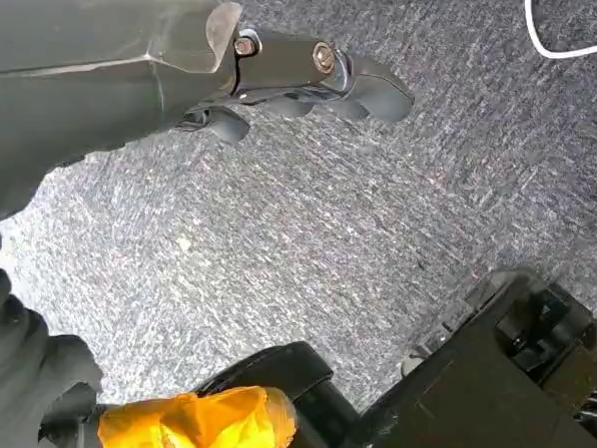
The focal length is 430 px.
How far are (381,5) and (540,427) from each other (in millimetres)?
344

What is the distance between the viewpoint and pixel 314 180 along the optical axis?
0.421 m

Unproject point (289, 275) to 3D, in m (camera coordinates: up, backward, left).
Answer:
(-0.053, -0.449, 0.009)

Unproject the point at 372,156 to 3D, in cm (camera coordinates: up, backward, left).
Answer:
(6.0, -38.6, -6.6)

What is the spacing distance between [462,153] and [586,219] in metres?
0.100

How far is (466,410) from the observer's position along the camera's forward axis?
0.401 ft

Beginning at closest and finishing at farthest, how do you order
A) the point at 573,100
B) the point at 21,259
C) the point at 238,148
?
the point at 573,100 < the point at 238,148 < the point at 21,259

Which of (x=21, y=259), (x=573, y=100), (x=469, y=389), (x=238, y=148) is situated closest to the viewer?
(x=469, y=389)

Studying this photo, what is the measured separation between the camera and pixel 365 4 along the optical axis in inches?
14.66

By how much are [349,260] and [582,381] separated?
0.282 meters

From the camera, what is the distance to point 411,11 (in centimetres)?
35.3

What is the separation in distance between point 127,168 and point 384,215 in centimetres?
35.8

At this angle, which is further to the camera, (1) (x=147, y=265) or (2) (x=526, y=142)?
(1) (x=147, y=265)

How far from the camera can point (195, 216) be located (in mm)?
512

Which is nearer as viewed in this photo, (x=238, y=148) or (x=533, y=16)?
(x=533, y=16)

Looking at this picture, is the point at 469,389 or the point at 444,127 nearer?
the point at 469,389

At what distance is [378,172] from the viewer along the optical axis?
38.5 centimetres

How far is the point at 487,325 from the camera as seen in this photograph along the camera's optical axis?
14.2cm

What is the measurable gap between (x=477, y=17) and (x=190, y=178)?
338 mm

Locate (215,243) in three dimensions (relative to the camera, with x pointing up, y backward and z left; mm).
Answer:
(-22, -500, 95)

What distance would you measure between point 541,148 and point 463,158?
2.20 inches

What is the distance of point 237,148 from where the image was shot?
0.468m

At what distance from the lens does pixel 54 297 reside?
700 mm
